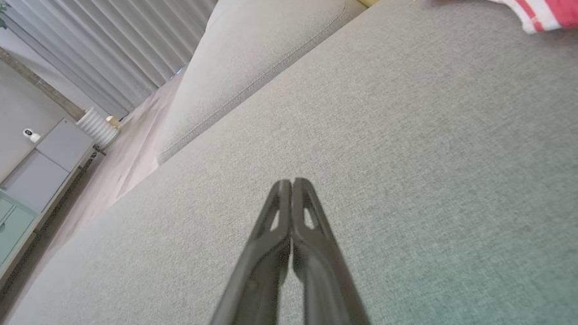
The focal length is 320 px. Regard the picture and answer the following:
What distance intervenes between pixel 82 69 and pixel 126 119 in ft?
2.35

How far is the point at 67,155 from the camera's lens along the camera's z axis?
8.956 feet

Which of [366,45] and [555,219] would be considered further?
[366,45]

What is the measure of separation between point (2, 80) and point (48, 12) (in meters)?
0.93

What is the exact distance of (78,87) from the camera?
3.75 meters

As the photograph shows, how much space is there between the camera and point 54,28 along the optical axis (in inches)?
133.65

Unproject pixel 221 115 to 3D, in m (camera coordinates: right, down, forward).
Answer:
(-0.139, -0.096, 0.657)

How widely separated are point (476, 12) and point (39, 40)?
446.4 centimetres

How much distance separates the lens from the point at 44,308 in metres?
0.40

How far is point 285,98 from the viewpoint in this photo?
342 mm

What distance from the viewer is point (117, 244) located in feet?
1.21

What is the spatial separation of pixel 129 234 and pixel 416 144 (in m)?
0.33

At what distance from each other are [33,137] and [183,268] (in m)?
3.43

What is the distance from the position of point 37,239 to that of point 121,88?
208.8cm

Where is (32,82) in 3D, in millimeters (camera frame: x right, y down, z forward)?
(-2527, -789, 3095)

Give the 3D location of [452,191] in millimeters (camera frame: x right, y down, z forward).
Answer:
(82, 15, 160)

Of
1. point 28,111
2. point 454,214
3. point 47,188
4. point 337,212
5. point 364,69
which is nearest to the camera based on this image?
point 454,214

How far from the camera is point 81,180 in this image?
3.00m

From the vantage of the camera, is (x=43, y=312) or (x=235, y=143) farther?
(x=43, y=312)

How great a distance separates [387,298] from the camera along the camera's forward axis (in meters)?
0.15

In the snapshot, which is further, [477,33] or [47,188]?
[47,188]

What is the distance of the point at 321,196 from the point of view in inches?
8.27

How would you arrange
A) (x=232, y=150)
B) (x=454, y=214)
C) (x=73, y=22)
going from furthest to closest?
(x=73, y=22) → (x=232, y=150) → (x=454, y=214)
